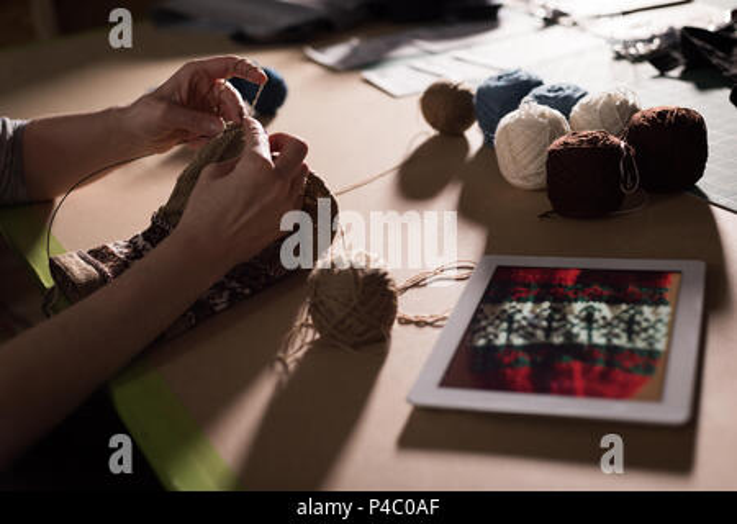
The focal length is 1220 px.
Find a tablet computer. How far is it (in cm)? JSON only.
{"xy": [570, 341], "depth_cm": 104.5}
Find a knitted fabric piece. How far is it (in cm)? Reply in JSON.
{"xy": [162, 221], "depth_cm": 126.3}
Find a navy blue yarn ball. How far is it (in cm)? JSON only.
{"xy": [501, 97], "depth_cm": 141.3}
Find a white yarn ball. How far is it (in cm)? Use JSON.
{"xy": [528, 143], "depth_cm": 129.3}
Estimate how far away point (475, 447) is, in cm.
97.2
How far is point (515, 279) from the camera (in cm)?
114.5
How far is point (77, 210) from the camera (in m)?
1.43
